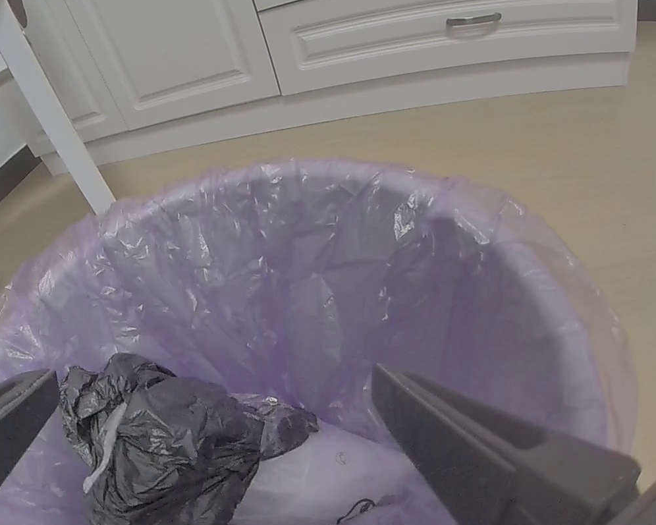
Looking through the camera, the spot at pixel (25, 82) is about 7.1 inches away.
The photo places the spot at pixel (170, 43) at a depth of 22.0 inches.
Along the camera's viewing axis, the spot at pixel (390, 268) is 6.3 inches out.
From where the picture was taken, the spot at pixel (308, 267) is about 7.2 inches away.
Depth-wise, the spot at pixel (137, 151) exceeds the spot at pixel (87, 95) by 5.6 inches.
